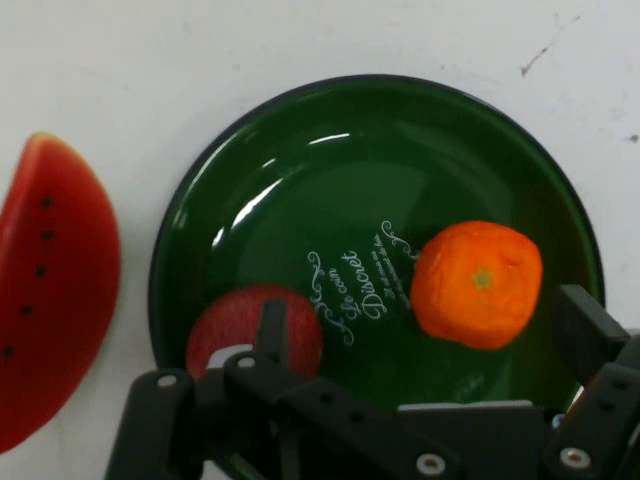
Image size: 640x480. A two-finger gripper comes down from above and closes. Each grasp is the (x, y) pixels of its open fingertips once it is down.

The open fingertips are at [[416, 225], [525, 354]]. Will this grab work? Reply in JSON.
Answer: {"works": true}

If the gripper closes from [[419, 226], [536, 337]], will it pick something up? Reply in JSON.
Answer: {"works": true}

